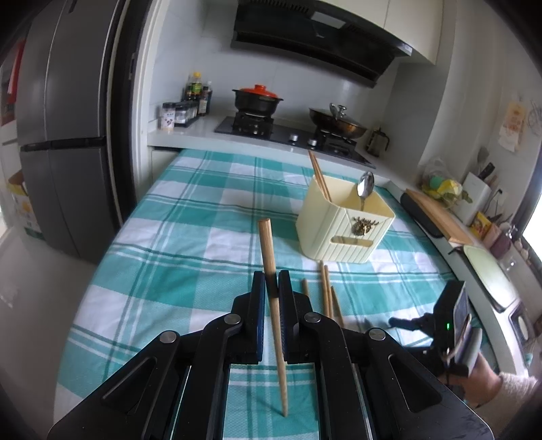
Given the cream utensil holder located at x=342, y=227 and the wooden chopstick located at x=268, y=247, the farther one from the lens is the cream utensil holder.
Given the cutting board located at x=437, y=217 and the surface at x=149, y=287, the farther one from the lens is the cutting board located at x=437, y=217.
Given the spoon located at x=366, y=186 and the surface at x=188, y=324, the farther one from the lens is the spoon located at x=366, y=186.
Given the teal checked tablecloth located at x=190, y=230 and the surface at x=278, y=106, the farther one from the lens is the surface at x=278, y=106.
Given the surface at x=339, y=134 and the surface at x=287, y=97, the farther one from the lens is the surface at x=287, y=97.
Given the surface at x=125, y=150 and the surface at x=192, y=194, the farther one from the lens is the surface at x=125, y=150.
